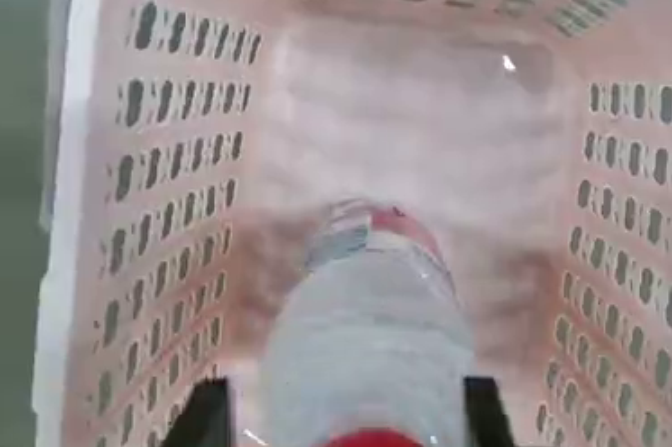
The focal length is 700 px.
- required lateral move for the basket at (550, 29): Right
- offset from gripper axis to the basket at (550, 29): 8.1 centimetres to the right / 9.4 centimetres up
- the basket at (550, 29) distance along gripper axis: 17.4 centimetres
